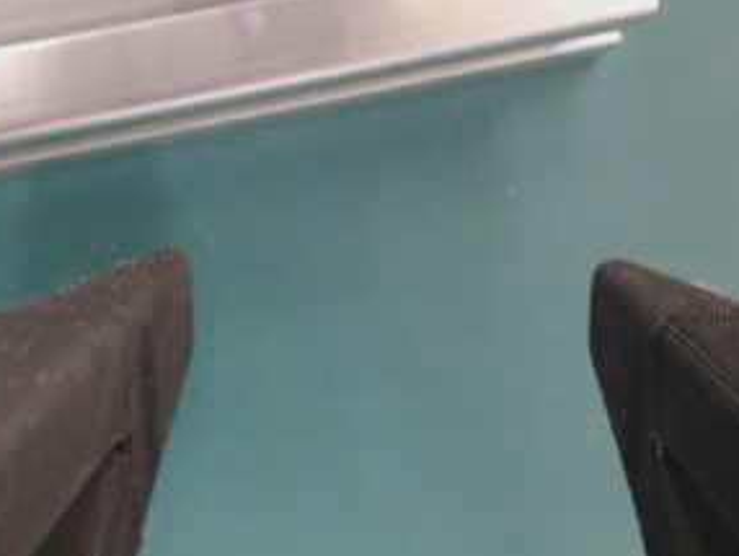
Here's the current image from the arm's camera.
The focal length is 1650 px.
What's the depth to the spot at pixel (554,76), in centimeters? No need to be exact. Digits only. 23
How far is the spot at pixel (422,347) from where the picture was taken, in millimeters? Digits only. 228
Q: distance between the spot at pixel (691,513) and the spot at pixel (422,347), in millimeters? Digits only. 95
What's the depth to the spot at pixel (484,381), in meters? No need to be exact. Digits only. 0.23
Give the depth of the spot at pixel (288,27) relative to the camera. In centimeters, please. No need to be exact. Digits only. 20
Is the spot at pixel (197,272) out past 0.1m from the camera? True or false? True.
